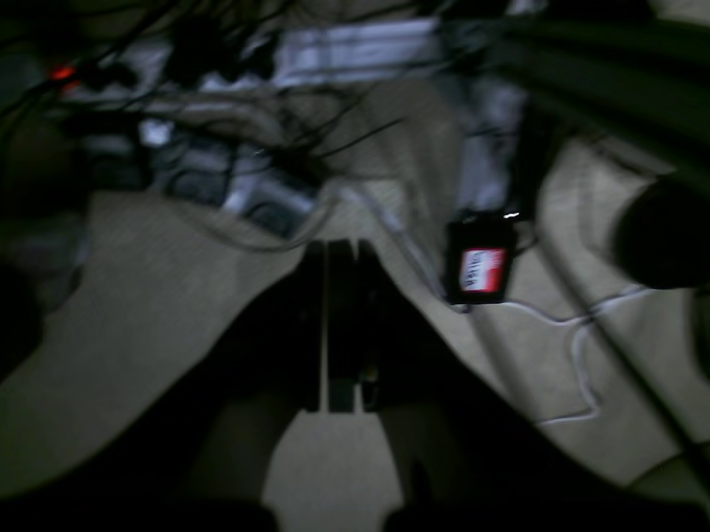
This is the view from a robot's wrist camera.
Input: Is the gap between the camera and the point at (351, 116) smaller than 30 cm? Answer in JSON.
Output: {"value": false}
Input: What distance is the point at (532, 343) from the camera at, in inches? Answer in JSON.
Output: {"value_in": 33.8}
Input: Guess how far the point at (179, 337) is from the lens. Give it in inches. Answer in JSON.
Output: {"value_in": 30.6}
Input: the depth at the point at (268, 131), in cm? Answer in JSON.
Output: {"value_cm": 57.7}
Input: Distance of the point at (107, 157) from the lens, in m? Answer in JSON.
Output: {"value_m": 0.556}
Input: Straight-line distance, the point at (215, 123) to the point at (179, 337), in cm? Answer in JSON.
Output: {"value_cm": 43.3}
